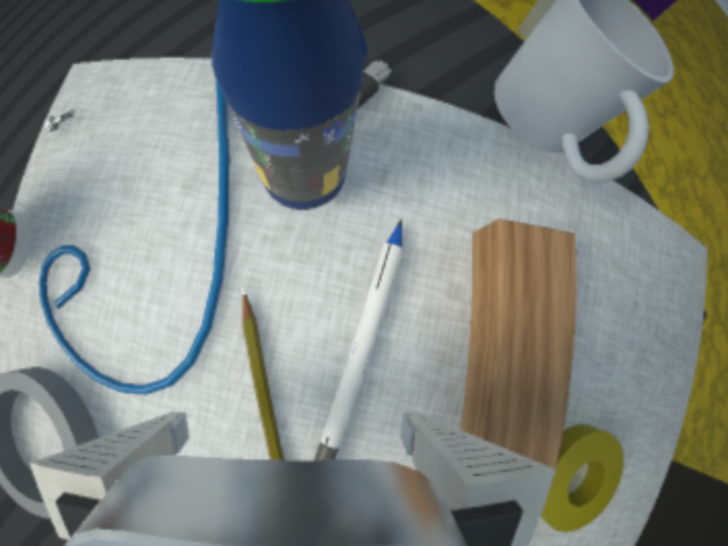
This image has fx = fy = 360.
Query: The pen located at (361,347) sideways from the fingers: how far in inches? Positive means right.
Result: +1.3
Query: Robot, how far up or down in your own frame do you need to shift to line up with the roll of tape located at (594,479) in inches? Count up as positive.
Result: -2.6
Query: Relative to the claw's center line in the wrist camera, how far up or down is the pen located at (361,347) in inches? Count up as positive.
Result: +0.9
